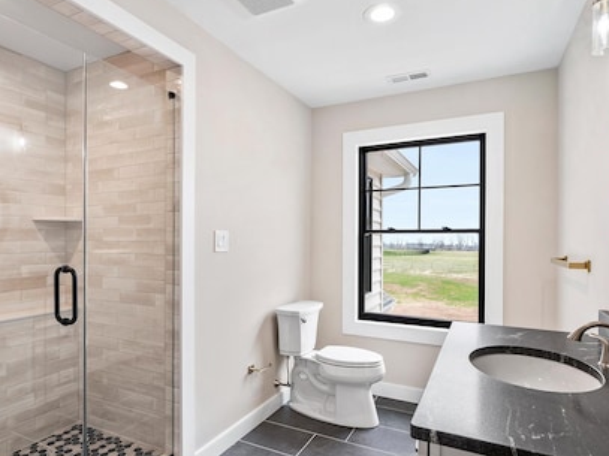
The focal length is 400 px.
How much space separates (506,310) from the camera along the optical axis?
9.01ft

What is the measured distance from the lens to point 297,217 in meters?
3.15

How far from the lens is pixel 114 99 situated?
212cm

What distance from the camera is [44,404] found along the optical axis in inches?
86.9

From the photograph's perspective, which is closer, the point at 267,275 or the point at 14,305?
the point at 14,305

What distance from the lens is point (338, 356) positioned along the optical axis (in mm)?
2578

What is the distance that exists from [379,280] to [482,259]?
0.83m

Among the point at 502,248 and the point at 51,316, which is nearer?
the point at 51,316

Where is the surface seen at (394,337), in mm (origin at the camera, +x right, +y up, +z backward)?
(683, -846, -3057)

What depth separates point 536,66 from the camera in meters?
2.64

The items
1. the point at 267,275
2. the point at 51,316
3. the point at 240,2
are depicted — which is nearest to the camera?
the point at 240,2

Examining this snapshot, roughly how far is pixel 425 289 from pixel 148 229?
2.13 m

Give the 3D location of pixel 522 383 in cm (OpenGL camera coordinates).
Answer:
(79, -57, -147)

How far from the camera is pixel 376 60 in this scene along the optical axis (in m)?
2.55

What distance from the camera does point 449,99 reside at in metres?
2.95

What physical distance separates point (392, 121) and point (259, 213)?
1.30 m

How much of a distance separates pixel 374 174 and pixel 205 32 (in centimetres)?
174

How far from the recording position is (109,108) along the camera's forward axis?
213cm

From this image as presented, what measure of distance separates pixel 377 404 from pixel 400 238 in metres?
1.28

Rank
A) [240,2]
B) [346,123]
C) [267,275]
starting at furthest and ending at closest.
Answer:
1. [346,123]
2. [267,275]
3. [240,2]

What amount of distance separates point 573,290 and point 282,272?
5.79 feet

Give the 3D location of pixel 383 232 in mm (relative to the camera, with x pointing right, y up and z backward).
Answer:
(637, -44, -3253)
